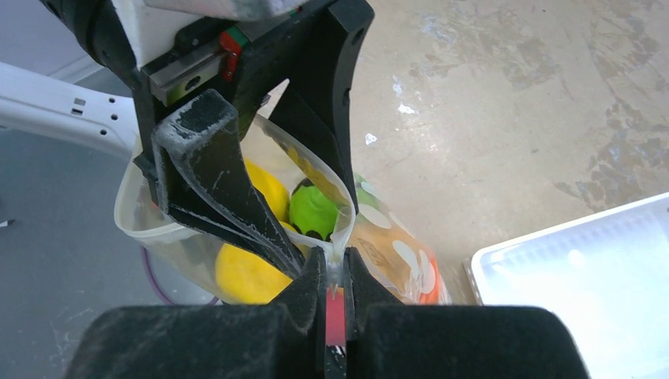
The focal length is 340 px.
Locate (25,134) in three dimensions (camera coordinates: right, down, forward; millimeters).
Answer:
(-502, -94, 539)

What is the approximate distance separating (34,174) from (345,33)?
620 mm

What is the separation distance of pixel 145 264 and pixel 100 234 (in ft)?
0.288

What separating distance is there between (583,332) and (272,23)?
1.657 ft

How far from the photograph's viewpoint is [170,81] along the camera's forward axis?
96mm

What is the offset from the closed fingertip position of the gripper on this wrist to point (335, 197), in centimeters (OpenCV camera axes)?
(-0.1, -2.4, 4.8)

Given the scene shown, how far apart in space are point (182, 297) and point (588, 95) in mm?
648

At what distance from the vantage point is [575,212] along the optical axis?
46.2cm

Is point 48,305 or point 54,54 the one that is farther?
point 54,54

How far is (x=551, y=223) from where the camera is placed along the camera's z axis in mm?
461

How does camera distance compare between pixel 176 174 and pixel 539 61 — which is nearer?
pixel 176 174

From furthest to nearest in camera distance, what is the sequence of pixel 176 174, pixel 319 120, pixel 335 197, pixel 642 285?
pixel 642 285 > pixel 335 197 > pixel 319 120 > pixel 176 174

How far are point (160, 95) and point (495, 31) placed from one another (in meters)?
0.570

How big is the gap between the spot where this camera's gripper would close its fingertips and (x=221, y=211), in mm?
51

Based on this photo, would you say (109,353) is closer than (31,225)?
Yes

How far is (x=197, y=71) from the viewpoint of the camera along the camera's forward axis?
0.101m

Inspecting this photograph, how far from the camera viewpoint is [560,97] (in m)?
0.499

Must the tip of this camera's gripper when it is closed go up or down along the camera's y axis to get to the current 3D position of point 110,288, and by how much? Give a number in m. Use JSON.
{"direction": "down", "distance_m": 0.106}

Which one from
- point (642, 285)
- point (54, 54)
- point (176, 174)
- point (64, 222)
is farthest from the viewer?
point (54, 54)

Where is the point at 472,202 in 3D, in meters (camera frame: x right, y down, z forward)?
(0.183, 0.012, 0.474)

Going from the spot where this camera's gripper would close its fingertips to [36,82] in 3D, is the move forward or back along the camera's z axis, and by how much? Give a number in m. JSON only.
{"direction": "forward", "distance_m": 0.162}

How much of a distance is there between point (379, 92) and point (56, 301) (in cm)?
55.4

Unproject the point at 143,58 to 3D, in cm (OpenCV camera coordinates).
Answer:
(-5.4, -3.7, 9.3)

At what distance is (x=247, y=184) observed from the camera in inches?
5.25

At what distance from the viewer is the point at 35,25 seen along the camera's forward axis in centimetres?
51.1

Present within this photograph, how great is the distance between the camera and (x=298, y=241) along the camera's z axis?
166 millimetres

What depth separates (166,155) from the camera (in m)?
0.109
